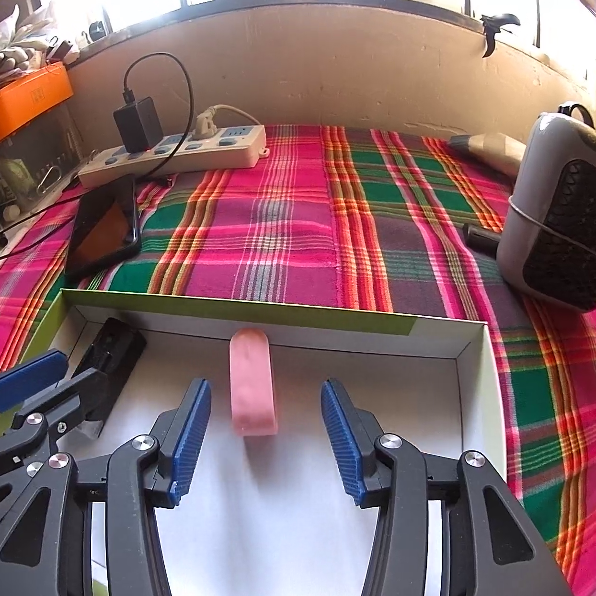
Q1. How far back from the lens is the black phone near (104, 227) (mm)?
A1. 240

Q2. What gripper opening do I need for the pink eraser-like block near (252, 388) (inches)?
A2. 0.7

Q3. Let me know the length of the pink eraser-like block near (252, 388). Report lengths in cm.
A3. 4.8

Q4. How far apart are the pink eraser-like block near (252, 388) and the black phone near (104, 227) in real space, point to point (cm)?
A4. 21.7

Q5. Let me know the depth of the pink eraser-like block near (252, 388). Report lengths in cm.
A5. 12.0

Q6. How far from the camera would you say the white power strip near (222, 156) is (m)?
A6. 0.280

